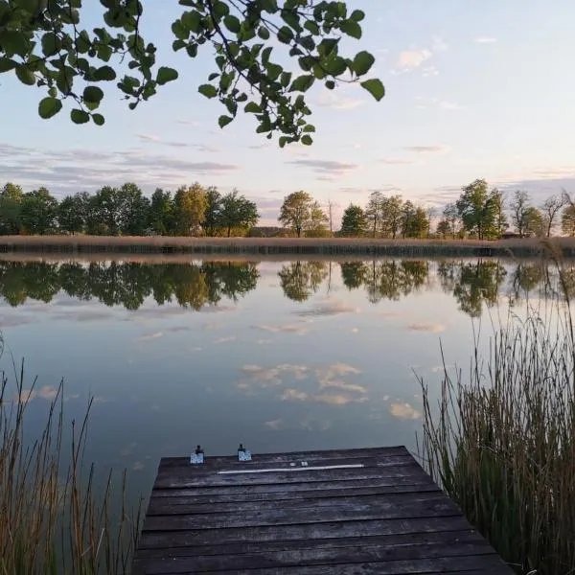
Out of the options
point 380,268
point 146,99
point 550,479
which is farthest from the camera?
point 380,268

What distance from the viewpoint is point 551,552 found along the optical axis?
244 centimetres

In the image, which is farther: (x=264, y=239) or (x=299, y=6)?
(x=264, y=239)

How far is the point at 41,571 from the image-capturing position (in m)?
2.22

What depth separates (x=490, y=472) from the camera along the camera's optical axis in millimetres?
2969

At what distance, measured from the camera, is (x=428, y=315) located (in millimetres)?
10797

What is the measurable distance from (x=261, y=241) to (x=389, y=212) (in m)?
19.6

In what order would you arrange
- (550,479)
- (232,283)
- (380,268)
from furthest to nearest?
(380,268) → (232,283) → (550,479)

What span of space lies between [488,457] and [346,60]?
244cm

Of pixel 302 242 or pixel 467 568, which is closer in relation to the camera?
pixel 467 568

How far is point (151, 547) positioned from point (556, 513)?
5.94ft

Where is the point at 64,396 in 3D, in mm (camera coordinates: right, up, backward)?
(-2273, -1109, -5453)

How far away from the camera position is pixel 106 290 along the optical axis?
14.1 metres

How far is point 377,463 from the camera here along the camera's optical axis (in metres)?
3.40

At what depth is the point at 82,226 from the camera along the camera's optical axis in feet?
170

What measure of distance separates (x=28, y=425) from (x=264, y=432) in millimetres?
2013

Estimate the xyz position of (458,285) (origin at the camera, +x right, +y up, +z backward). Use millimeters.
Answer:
(5170, 72, -16156)

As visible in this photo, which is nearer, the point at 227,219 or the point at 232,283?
the point at 232,283

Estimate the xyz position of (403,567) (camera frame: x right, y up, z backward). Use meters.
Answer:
(0.49, -1.17, -2.23)

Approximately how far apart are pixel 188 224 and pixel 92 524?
47.6 meters

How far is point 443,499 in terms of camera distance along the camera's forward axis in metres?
2.87

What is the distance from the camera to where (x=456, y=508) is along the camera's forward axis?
275 centimetres

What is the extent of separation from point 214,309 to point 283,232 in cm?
4179
